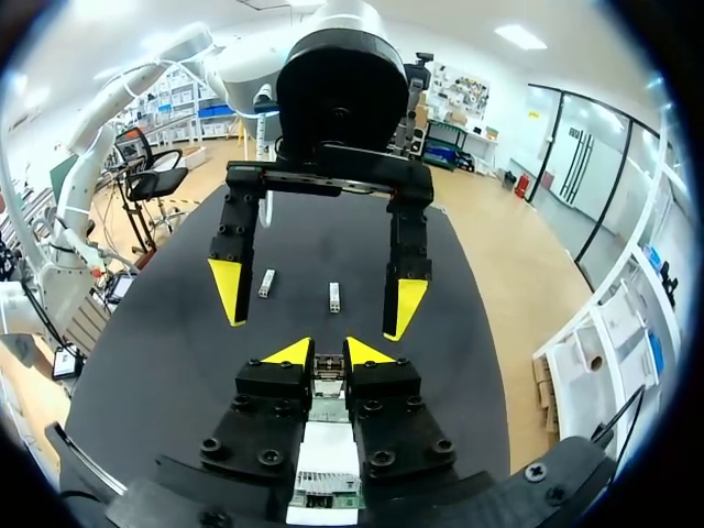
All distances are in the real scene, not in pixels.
(1) Pixel [430, 223] from pixel [383, 169], distance?
Solution: 18.7 inches
(2) Pixel [356, 262] is how far from the camera?
Solution: 17.0 inches
(3) Which is nearer in depth, pixel [178, 221] or pixel [383, 169]?
Solution: pixel [383, 169]
(4) From the camera, how far is pixel [430, 223]?
Solution: 22.1 inches
(5) what is distance of pixel [425, 218] to the camera
Solution: 5.5 inches
(6) So how far is pixel [496, 90] from pixel [178, 221]?
Solution: 196.9 inches
(7) Does the camera see pixel [351, 334] at a greater distance than pixel [496, 90]?
Solution: nope
